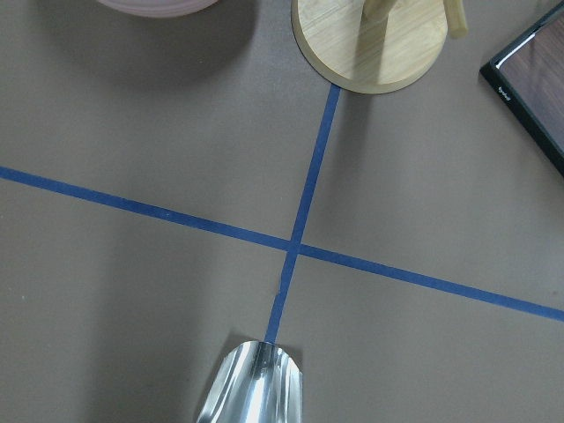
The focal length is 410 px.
> How far is the spot at (22, 133) from me, looking through this camera? [inches] Tell me briefly.
14.2 in.
> How much distance separates the camera from the spot at (463, 260)? [inches] Tell me briefly.
Roughly 15.3 in from the viewpoint.
> i need the depth for the spot at (337, 371)
[inches] Tell me briefly.
Close to 14.7 in.
> Tell me the distance from the viewpoint to the spot at (314, 27). [inches] Tell me briefly.
Looks like 14.7 in.
